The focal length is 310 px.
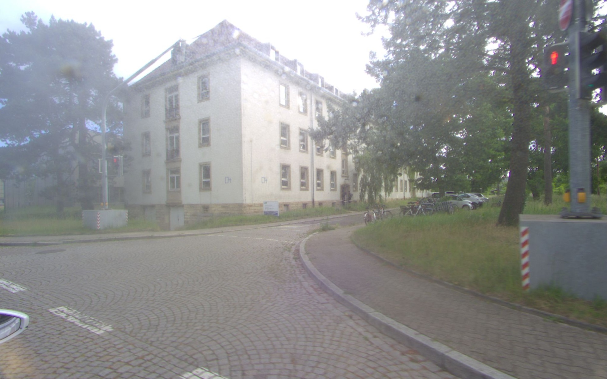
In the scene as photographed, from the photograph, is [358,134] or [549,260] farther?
[358,134]

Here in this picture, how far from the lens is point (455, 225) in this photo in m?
11.3

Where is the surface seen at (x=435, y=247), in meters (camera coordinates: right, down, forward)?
(2.98, 1.13, 7.03)

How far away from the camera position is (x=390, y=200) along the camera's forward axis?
43403mm

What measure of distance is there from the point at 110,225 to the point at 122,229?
739 mm

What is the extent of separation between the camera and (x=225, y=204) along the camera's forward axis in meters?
23.8

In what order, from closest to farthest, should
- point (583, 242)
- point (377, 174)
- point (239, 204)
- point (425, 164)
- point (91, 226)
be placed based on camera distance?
point (583, 242)
point (91, 226)
point (239, 204)
point (425, 164)
point (377, 174)

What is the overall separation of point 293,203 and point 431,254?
21496 millimetres

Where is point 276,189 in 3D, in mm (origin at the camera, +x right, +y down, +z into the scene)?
(-2298, -502, 26042)

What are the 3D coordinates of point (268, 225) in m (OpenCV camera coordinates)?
(-1.99, 1.64, 17.67)

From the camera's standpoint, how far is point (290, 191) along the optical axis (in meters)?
27.6

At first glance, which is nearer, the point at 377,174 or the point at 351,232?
the point at 351,232

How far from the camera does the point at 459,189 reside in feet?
76.9

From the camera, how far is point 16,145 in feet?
88.2

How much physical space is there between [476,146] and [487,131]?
1.12 m

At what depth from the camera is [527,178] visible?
1105 cm

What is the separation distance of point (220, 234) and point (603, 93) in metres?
12.2

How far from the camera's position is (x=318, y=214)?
2461 cm

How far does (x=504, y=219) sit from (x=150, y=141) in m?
29.2

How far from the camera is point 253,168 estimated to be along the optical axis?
23648mm

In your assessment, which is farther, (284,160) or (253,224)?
(284,160)

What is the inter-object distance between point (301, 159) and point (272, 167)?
4474 mm

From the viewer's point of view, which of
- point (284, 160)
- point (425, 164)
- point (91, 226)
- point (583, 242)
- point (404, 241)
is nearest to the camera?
point (583, 242)
